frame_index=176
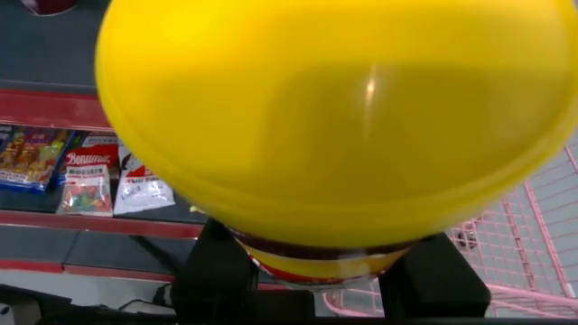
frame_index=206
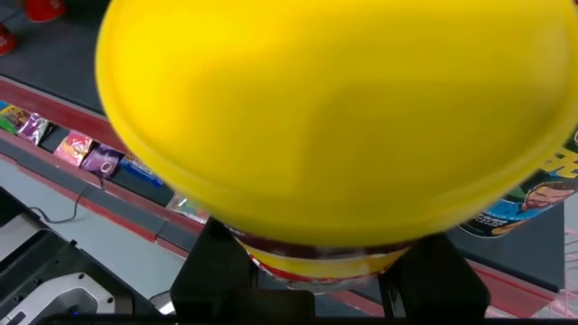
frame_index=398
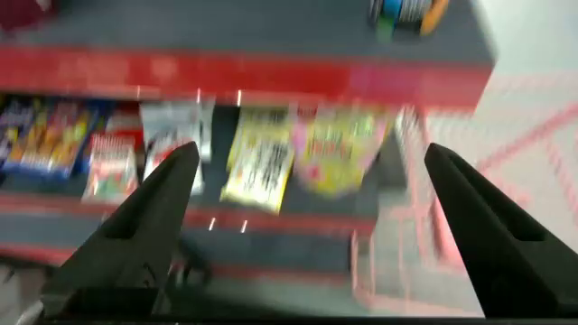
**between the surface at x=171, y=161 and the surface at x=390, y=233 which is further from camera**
surface at x=390, y=233

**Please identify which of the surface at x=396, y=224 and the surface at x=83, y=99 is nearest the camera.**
surface at x=83, y=99

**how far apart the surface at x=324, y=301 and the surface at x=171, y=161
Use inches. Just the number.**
38.4

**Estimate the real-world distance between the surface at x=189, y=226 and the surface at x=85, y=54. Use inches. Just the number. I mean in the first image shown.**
16.7

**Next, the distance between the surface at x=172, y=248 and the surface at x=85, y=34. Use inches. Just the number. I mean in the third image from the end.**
32.8

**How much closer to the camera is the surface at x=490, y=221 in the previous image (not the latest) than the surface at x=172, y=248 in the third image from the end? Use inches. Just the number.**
31.6

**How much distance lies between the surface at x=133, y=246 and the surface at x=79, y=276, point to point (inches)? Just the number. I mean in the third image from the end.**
8.8

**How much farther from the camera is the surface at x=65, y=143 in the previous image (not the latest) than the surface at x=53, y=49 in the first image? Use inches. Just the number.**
21.5

